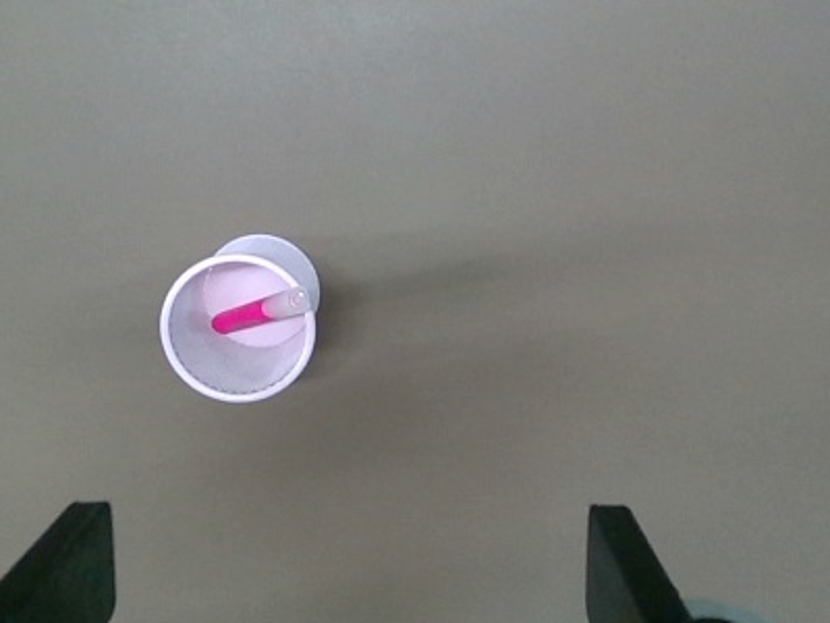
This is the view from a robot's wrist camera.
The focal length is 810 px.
the cup z distance from camera:
52.8 centimetres
the pink marker left/right of gripper:
left
lateral gap from the jaws to the cup:
left 9.3 centimetres
fingertip approach offset of the pink marker:
39.3 centimetres
